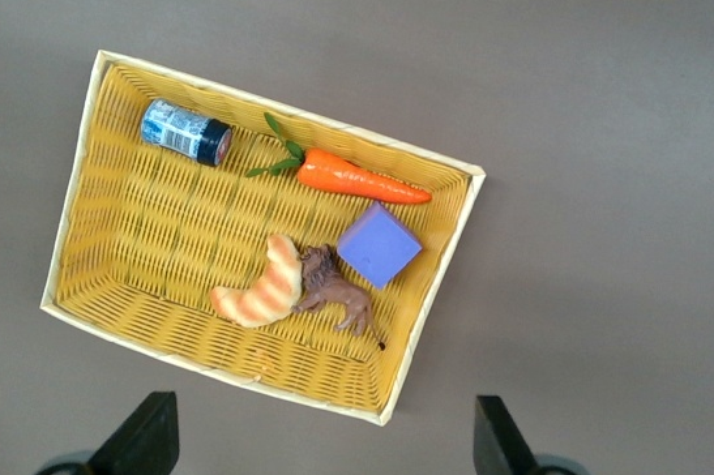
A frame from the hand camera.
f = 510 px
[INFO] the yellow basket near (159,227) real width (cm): 36.4
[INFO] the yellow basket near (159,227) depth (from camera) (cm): 56.3
